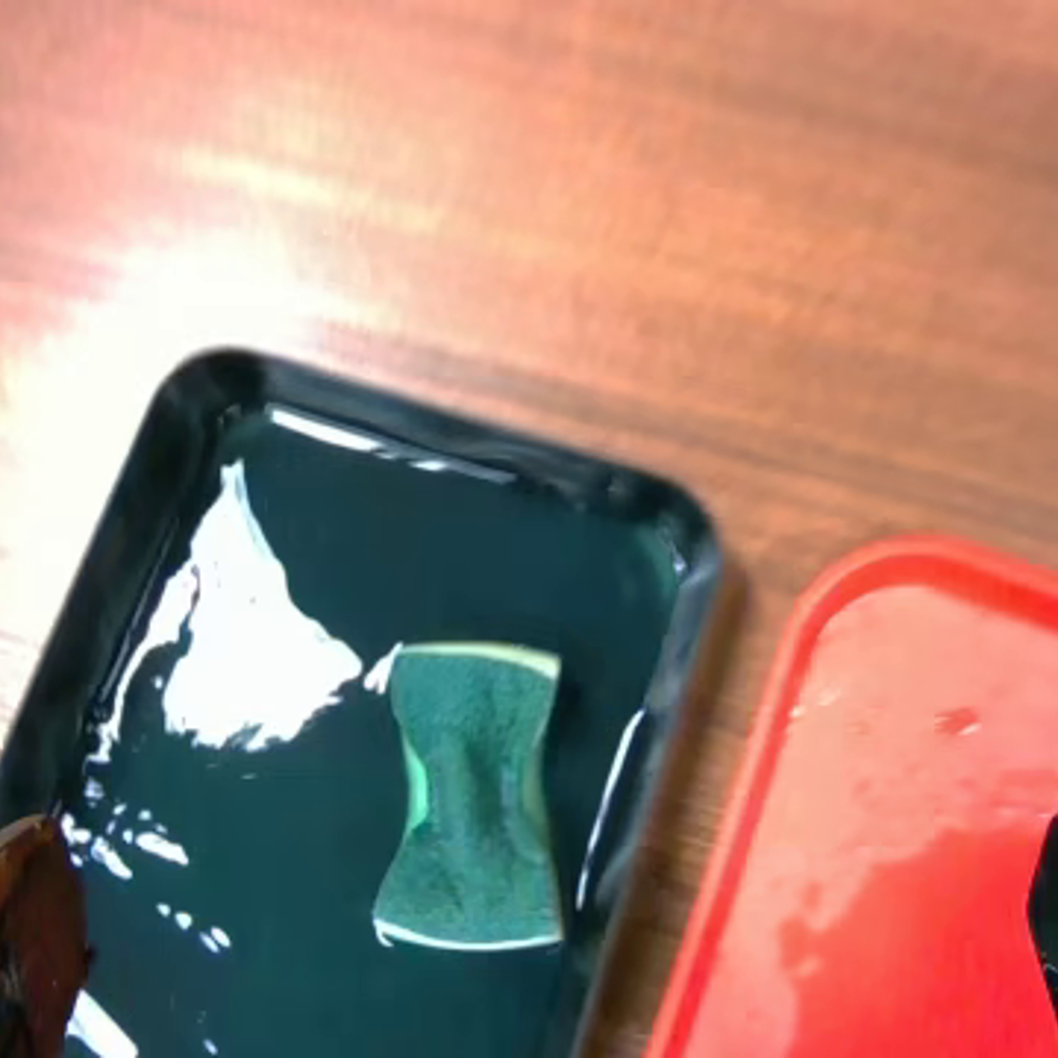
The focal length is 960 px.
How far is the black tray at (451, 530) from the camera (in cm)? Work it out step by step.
Real size ≈ 19.3 cm
Edges: (46, 656), (636, 839)
Size in pixels = sqrt((636 - 46)^2 + (839 - 656)^2) = 618 px
Depth = focal length * real size / size in pixels = 960 * 19.3 / 618 = 30.0 cm
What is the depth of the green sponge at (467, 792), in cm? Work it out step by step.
Real size ≈ 8.7 cm
Edges: (467, 645), (467, 947)
Size in pixels = 947 - 645 = 302 px
Depth = focal length * real size / size in pixels = 960 * 8.7 / 302 = 27.7 cm
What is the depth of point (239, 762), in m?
0.32
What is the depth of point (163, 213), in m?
0.36
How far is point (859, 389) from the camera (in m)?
0.35
